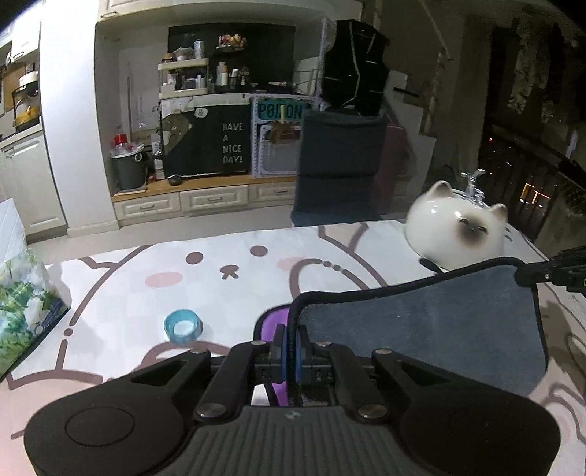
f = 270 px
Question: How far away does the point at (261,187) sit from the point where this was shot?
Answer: 189.2 cm.

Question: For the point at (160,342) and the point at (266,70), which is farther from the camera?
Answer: The point at (266,70).

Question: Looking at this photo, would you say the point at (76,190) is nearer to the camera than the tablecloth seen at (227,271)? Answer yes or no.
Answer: No.

